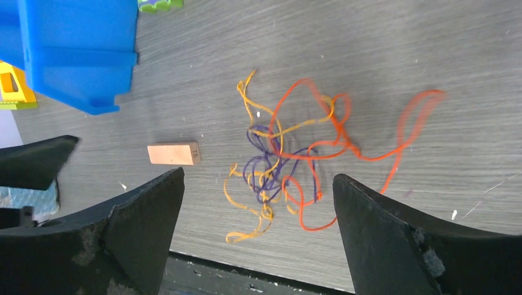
> What forward advance puts the fingertips level with the blue bin at 68,38 (cm)?
16.1 centimetres
> Relative to the gripper, how far over to the left or right is the blue bin at 68,38 (cm)?
18.5 centimetres to the left
> How far does the block at 169,153 sit to either side of the jaws (cm)?
11.1 centimetres to the left
